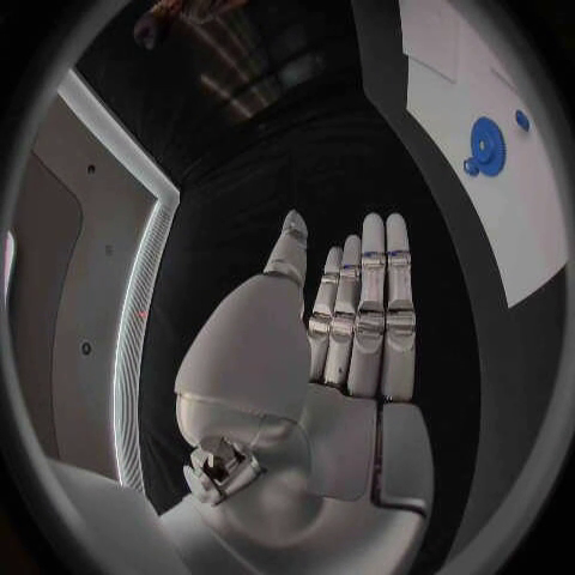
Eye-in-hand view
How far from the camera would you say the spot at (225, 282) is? 812 mm
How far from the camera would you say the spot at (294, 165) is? 846 mm
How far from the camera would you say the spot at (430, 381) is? 360 mm
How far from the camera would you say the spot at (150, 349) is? 979 mm
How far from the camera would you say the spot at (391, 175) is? 613 mm
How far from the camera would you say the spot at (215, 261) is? 883 mm
